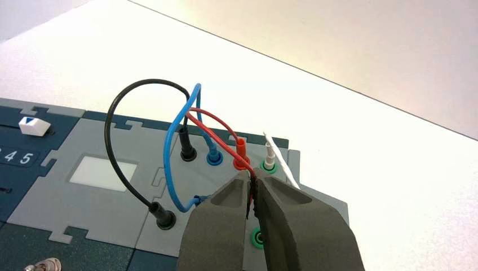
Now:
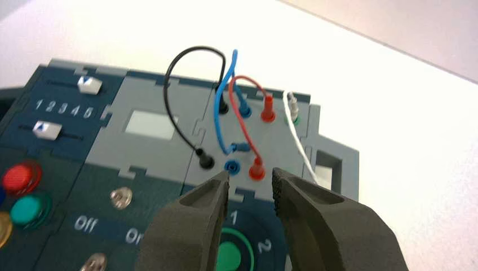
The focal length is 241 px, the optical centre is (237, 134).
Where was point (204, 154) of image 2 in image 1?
[161, 211]
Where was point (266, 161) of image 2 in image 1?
hidden
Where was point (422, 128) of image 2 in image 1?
[407, 176]
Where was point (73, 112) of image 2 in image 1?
[7, 158]
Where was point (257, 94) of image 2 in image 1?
[230, 138]
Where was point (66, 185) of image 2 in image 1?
out of view
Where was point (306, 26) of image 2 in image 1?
[282, 74]
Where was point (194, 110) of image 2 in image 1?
[156, 156]
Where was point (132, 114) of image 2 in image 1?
[81, 161]
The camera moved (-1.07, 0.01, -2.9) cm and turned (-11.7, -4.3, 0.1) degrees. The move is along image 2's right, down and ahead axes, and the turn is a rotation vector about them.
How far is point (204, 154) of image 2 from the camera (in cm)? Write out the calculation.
Match in image 1: (161, 211)
Lens distortion: small
Corrected for the turn = (161, 211) rotated by (11.7, 4.3, -0.1) degrees = (183, 159)
Parallax in x = 183 - 204 = -21 px
Pixels from centre = 183 - 237 = -54 px
Depth = (focal length * move right - pixels from centre * move ahead) / parallax = (241 * (-1.07) - (-54) * (-2.9)) / (-21) = (-257.87 - 156.6) / (-21) = -414.47 / (-21) = 19.7 cm
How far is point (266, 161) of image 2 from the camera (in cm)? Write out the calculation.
Match in image 1: hidden, so can't triangulate
Depth ≈ 21.0 cm
